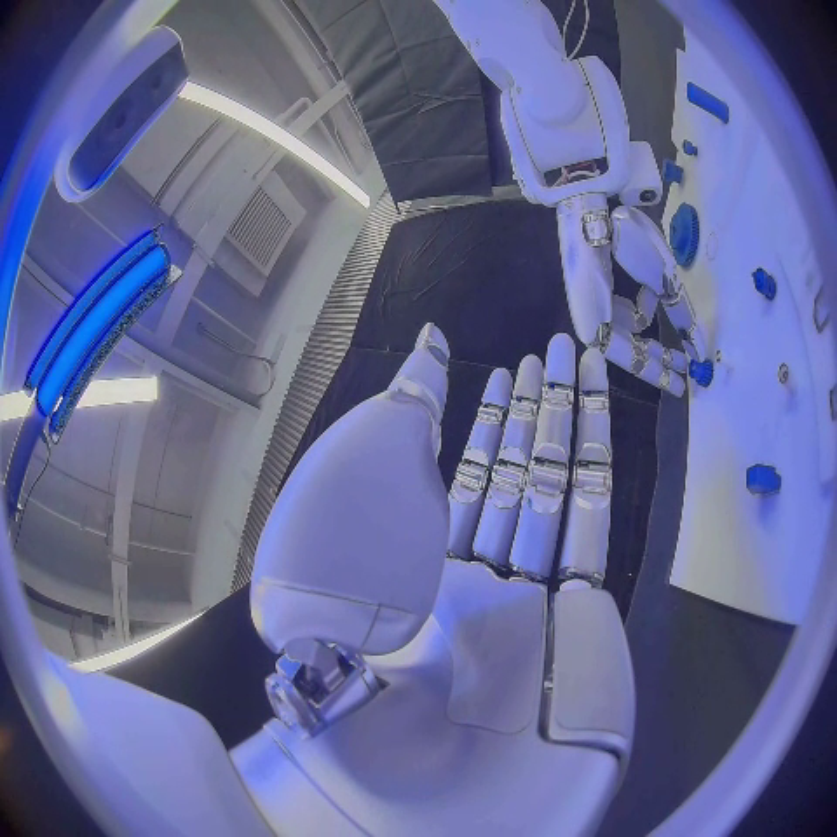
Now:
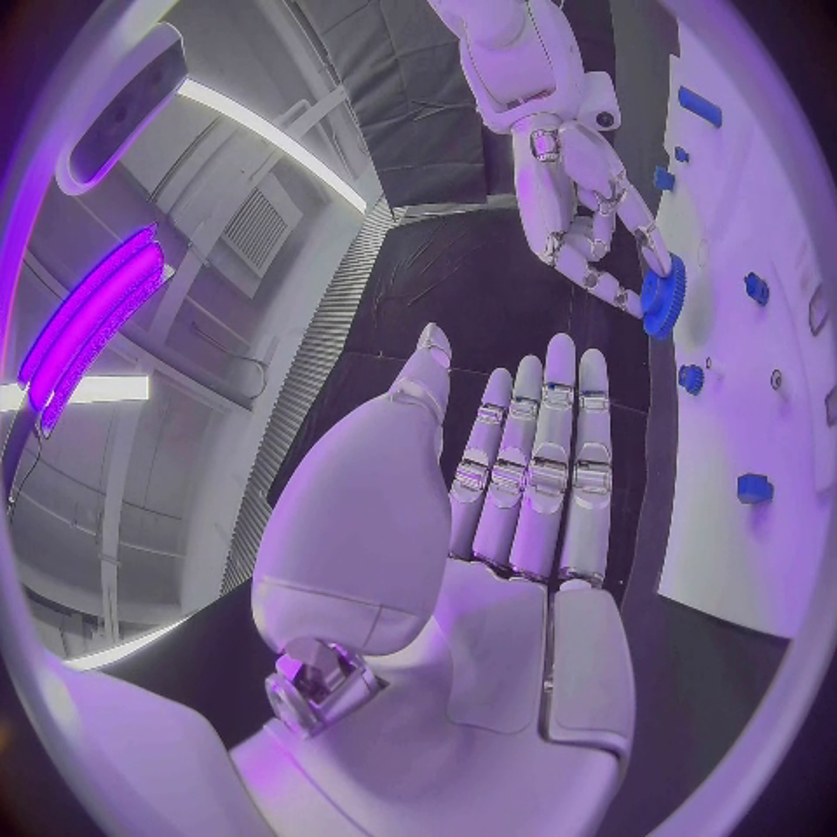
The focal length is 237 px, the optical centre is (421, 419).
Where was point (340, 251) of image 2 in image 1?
[346, 247]
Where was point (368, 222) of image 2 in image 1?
[373, 216]
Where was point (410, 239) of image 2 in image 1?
[415, 233]
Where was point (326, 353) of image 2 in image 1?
[334, 349]
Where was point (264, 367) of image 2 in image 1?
[271, 364]
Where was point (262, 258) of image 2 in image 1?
[267, 257]
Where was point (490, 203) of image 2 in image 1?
[496, 194]
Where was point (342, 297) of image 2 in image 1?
[348, 292]
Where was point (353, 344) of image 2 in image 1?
[360, 340]
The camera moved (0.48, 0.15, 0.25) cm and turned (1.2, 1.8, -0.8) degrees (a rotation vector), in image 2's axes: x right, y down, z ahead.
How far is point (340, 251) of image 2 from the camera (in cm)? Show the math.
Same point in image 1: (346, 247)
Lens distortion: too large to triangulate
Depth by eye ~ 174.4 cm
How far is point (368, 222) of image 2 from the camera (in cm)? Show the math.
Same point in image 1: (373, 216)
Lens distortion: too large to triangulate
Depth by eye ~ 167.4 cm
